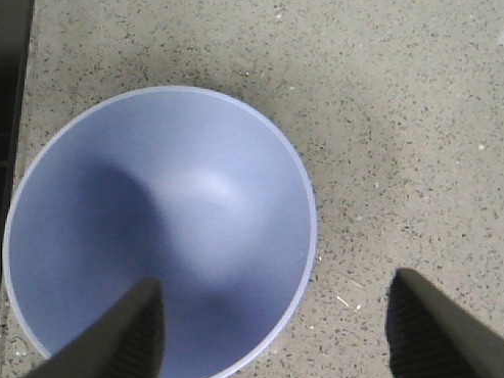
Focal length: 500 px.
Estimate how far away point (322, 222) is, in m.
0.306
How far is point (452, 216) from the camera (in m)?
0.303
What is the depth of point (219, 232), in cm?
29.9
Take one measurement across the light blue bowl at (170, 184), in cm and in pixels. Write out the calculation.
True span: about 14.8 cm
Edges: (21, 184), (304, 286)
Span in the image = sqrt((304 - 21)^2 + (286 - 184)^2) = 301 px
